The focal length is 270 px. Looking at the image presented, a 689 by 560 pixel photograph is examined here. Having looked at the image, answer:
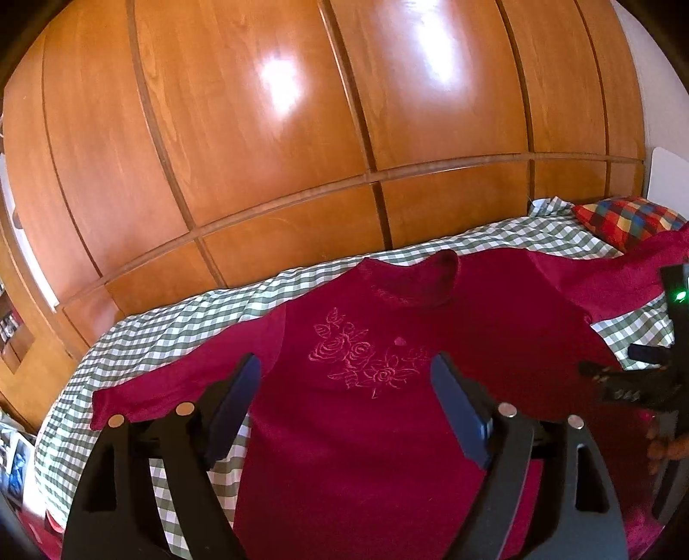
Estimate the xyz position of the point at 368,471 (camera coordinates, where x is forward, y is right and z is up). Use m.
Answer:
(0.177, 0.021, -0.146)

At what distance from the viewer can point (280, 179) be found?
46.9 centimetres

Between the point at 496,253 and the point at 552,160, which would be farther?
the point at 552,160

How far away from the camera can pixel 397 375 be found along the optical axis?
9.86 inches

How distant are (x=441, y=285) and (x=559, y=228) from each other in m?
0.327

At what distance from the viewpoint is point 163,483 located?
0.202m

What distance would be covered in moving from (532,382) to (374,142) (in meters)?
0.451

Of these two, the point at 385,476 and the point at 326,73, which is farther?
the point at 326,73

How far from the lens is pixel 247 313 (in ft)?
1.413

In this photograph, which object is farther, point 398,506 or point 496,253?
point 496,253

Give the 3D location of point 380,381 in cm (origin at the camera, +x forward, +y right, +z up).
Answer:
(25.0, 3.8, -9.0)

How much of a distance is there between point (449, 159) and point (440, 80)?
166 mm

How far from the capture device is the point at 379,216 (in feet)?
1.716

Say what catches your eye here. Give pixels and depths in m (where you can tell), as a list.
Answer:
- multicoloured checked cushion (625,220)
- embroidered flower motif (366,362): 0.274 m
- dark red long-sleeved sweater (388,409): 0.222 m

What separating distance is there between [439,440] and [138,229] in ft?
2.257

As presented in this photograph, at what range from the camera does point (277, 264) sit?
0.568m

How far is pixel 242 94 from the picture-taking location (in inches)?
14.22

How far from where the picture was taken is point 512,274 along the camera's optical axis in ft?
1.046
